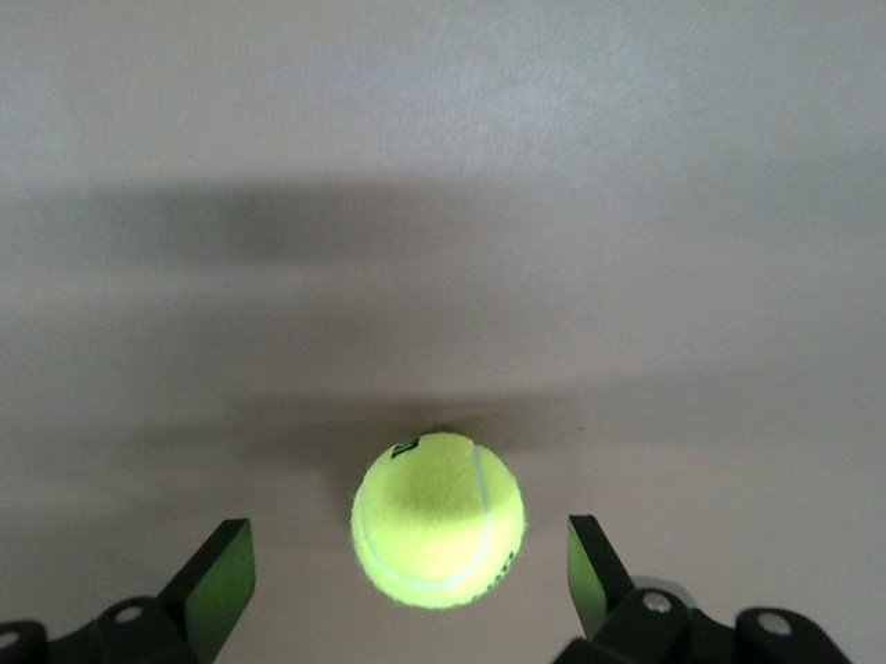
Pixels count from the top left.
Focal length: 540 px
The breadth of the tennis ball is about 0.061 m.
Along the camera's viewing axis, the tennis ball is 0.185 m out.
